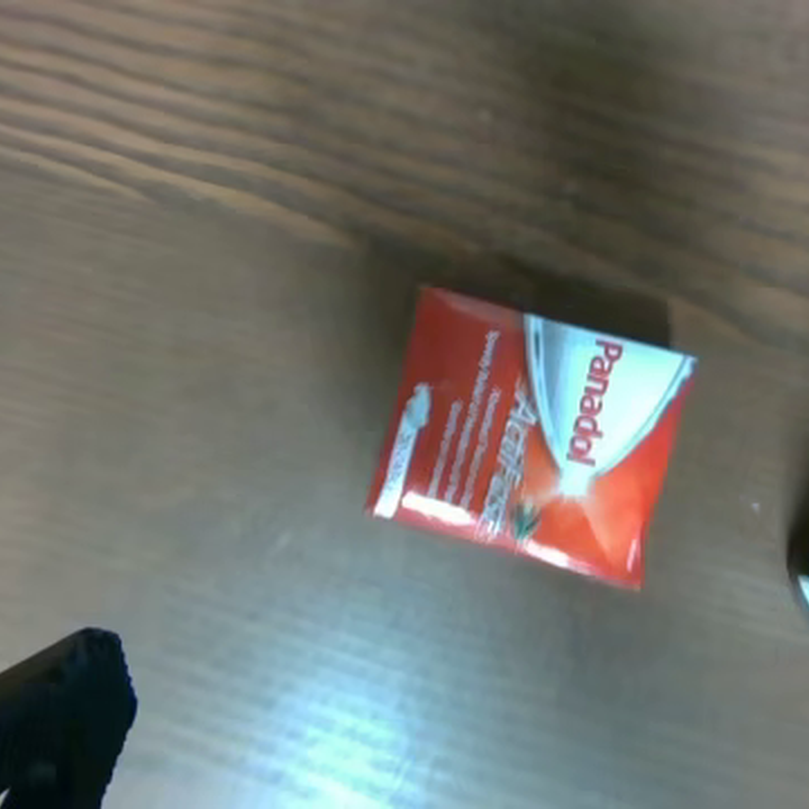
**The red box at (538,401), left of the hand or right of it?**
Right.

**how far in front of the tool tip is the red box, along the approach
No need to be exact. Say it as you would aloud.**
Twelve centimetres.

